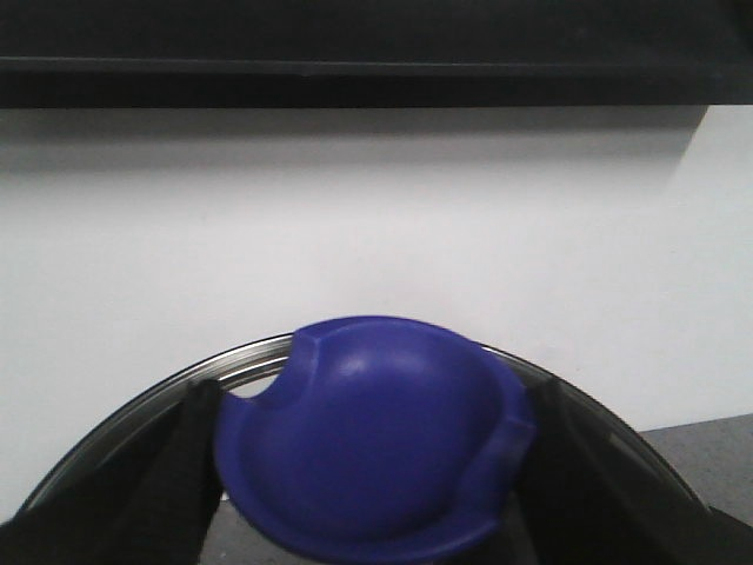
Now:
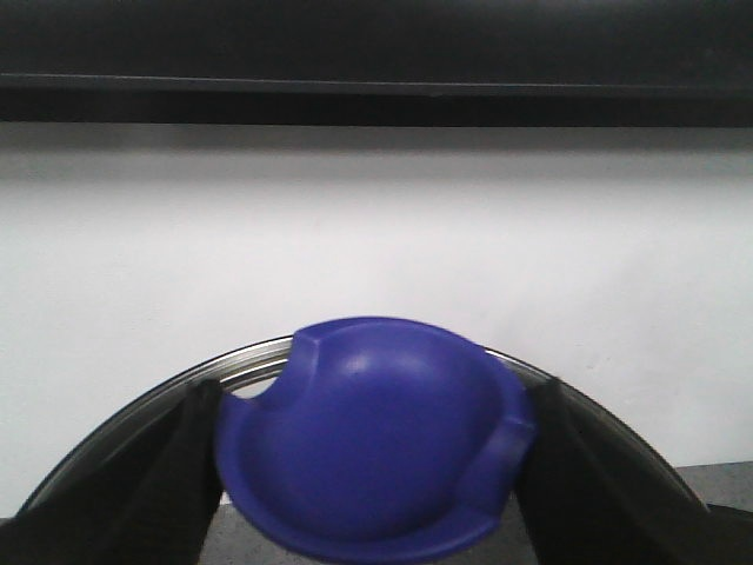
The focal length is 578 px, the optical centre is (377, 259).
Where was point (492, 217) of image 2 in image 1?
[387, 203]
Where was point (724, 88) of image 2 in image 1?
[596, 68]
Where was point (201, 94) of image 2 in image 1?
[45, 76]
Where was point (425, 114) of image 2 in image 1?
[299, 96]
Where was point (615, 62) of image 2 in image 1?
[491, 43]
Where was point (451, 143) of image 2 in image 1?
[339, 127]
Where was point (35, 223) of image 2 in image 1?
out of view
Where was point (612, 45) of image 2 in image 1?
[487, 25]
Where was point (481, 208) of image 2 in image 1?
[375, 194]
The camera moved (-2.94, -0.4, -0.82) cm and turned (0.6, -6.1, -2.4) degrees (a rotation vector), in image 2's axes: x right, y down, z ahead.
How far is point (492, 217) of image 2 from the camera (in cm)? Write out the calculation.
In image 1: (387, 203)
Lens distortion: small
With the camera's turn undone = (387, 203) rotated by (-0.6, 6.1, 2.4) degrees = (451, 210)
Shift in x = 451 - 492 = -41 px
Pixels from centre = 451 - 377 = 74 px
Depth = (focal length * move right - pixels from centre * move ahead) / shift = (578 * (-2.94) - 74 * (-0.82)) / (-41) = (-1699.32 - (-60.68)) / (-41) = -1638.64 / (-41) = 40.0 cm
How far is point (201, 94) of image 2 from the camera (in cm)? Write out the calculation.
In image 1: (45, 76)
Lens distortion: small
With the camera's turn undone = (45, 76) rotated by (-0.6, 6.1, 2.4) degrees = (131, 80)
Shift in x = 131 - 201 = -70 px
Pixels from centre = 131 - 377 = -246 px
Depth = (focal length * move right - pixels from centre * move ahead) / shift = (578 * (-2.94) - (-246) * (-0.82)) / (-70) = (-1699.32 - 201.72) / (-70) = -1901.04 / (-70) = 27.2 cm
